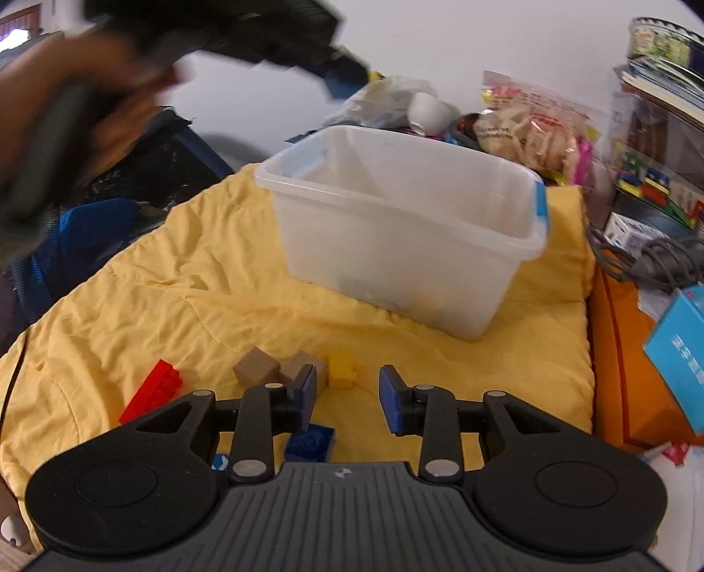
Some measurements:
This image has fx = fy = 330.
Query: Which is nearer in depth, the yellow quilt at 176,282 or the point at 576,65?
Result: The yellow quilt at 176,282
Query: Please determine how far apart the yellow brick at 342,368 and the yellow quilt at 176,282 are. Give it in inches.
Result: About 9.0 inches
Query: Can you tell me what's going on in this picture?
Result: A black robot gripper is over a yellow cloth with a few small blocks and an empty translucent plastic bin, while a hand and a blurry dark device show at the upper left.
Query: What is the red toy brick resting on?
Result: The yellow cloth
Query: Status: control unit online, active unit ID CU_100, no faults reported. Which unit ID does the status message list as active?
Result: CU_100
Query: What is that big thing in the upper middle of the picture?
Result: A translucent plastic bin
